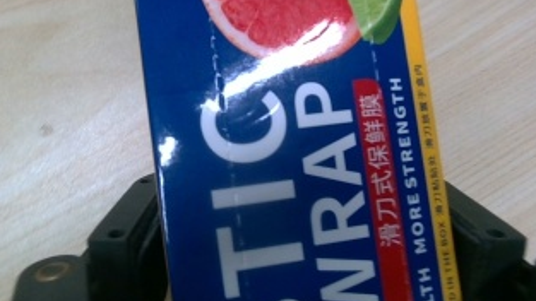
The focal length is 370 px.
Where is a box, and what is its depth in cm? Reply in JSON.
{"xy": [312, 262], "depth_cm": 5.5}
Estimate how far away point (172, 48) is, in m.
0.056
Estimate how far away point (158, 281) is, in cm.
7.7
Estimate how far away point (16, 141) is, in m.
0.104
